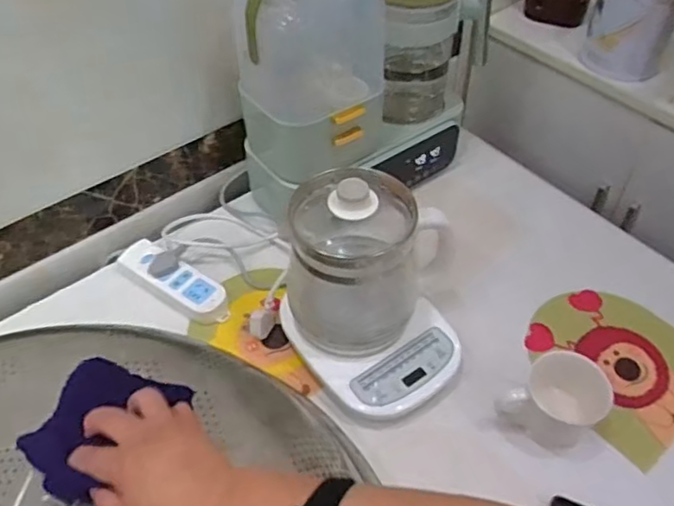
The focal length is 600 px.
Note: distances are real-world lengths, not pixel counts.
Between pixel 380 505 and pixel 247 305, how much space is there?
455mm

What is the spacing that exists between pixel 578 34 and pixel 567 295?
0.45m

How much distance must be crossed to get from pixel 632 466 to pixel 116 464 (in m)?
0.53

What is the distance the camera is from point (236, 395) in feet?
1.88

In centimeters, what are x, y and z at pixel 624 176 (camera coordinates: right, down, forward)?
(45.8, -12.3, 94.2)

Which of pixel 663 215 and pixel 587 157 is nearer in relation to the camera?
pixel 587 157

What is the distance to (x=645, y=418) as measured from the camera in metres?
0.69

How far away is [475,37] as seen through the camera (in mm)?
877

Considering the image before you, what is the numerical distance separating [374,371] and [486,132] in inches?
22.33

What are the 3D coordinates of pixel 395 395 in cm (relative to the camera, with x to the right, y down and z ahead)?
(6.5, 15.8, 67.3)

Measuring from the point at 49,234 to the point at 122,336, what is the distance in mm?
267

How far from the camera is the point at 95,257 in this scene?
845 mm

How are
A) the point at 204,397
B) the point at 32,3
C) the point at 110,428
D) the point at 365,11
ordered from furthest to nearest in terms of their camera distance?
the point at 365,11
the point at 32,3
the point at 204,397
the point at 110,428

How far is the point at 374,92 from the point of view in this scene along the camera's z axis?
0.79 m

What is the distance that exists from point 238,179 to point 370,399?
1.346 feet

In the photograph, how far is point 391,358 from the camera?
0.70m

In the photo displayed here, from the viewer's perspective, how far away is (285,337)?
76.2cm

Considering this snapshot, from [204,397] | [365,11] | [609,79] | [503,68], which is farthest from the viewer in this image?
[503,68]

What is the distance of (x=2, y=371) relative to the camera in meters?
0.55

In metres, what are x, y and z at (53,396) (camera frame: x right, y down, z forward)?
(-0.244, 0.123, 0.530)

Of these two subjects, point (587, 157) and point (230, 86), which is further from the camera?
point (587, 157)

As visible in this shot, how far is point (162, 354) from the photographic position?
0.58 metres

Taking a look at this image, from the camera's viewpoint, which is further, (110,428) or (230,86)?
(230,86)
